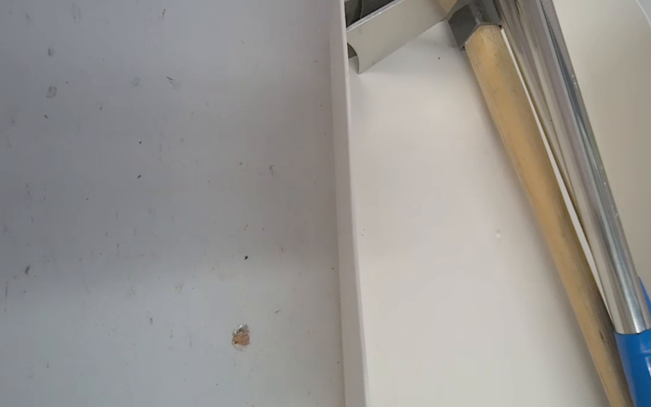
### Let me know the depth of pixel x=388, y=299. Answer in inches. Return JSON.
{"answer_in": 10.5}

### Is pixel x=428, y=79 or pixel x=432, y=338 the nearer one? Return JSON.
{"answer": "pixel x=432, y=338"}

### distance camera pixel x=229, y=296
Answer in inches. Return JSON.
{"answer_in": 9.8}

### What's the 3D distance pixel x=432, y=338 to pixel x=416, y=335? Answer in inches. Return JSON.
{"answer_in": 0.5}

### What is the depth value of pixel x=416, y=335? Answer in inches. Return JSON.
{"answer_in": 10.4}

